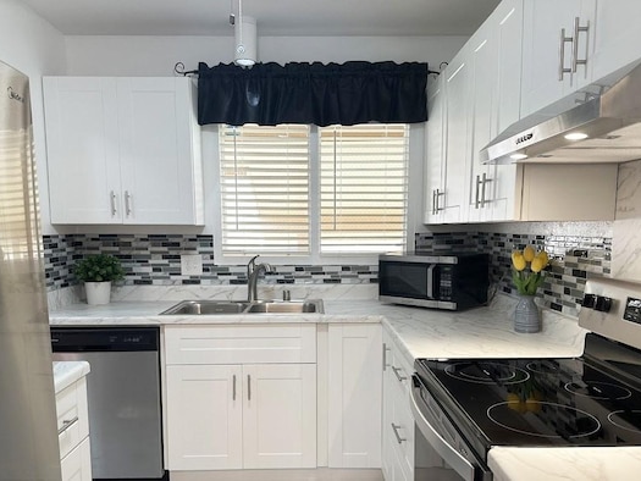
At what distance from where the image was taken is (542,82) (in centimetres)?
123

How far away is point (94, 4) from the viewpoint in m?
2.17

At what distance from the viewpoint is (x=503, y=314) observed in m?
2.16

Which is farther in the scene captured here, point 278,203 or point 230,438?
point 278,203

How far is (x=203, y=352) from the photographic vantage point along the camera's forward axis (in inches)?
84.2

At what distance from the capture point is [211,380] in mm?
2155

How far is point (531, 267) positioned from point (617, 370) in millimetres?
543

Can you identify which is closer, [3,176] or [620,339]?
[3,176]

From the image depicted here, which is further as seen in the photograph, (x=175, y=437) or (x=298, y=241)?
(x=298, y=241)

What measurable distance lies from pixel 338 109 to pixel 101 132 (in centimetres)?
135

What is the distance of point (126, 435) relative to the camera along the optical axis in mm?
2133

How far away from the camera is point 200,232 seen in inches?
104

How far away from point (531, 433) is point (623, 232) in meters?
0.88

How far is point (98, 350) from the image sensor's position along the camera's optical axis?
209 cm

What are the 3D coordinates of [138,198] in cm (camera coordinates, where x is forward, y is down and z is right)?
(237, -24, -103)

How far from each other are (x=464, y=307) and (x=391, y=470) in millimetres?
883

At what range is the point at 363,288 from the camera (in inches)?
104

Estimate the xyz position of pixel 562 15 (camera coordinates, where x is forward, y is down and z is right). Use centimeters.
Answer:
(115, -62, 67)

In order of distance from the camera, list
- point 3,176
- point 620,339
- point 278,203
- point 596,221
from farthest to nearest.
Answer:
point 278,203 > point 596,221 > point 620,339 > point 3,176

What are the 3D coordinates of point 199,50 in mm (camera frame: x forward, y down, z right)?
(2548, -1161, -739)

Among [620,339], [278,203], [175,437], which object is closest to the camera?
[620,339]

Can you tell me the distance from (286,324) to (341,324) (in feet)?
0.93

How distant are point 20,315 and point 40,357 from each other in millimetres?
141
